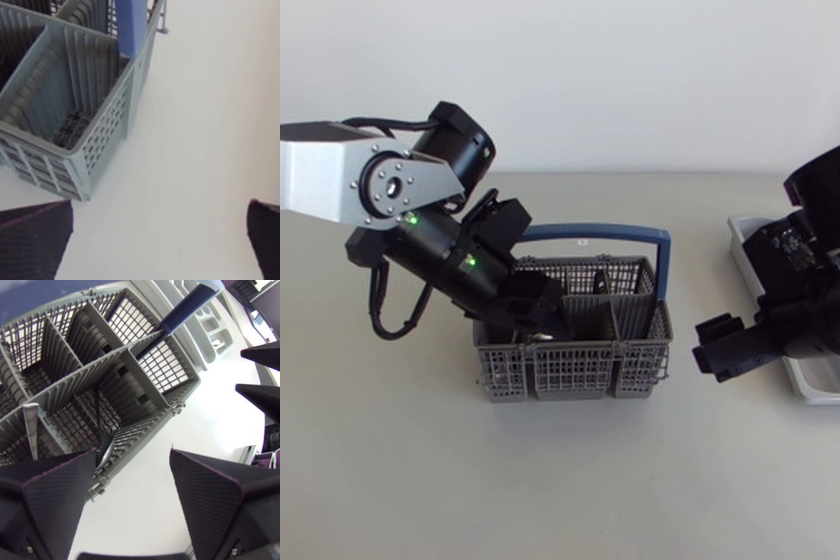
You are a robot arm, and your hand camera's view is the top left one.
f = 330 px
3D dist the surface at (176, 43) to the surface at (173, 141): 11 centimeters
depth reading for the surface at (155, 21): 21 centimeters
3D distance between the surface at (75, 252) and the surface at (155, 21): 18 centimeters
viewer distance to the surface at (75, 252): 25 centimeters
